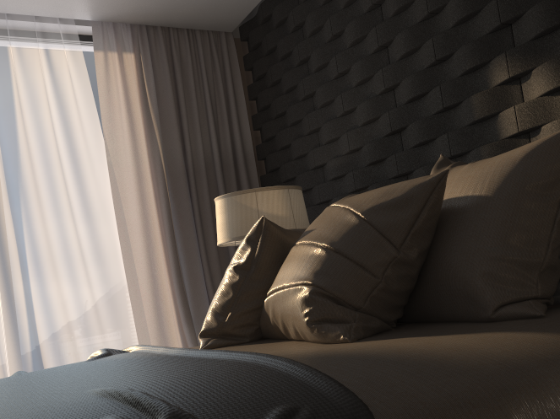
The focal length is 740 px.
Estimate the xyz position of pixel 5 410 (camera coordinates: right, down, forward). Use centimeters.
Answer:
(-51, 37, 139)

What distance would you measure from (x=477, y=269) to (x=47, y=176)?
3.07 meters

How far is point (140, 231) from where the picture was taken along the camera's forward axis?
4472 millimetres

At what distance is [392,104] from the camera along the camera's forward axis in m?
3.42

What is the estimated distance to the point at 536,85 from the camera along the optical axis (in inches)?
100

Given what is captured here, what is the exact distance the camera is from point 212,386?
1.28 m

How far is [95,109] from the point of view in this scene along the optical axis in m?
4.47

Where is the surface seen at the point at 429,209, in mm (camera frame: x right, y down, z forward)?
(384, 0, 1898)

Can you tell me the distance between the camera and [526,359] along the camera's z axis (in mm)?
1357

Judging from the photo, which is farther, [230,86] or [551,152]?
[230,86]

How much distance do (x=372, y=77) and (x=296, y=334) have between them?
1858 mm

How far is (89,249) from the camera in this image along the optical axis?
435 cm

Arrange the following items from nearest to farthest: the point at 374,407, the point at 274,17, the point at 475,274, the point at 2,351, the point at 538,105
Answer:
the point at 374,407 → the point at 475,274 → the point at 538,105 → the point at 2,351 → the point at 274,17

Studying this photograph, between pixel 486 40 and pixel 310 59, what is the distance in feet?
4.85

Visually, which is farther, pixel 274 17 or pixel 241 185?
pixel 241 185

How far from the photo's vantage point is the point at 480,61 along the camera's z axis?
2788 millimetres

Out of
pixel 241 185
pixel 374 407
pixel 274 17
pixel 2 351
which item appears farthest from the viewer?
pixel 241 185

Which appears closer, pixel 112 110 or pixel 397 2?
pixel 397 2

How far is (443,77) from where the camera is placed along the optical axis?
121 inches

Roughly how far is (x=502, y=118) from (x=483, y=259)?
1074 millimetres

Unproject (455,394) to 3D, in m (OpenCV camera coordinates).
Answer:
(0.29, 0.31, 1.23)

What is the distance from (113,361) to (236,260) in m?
0.48

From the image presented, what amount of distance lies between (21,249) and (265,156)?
1574 millimetres
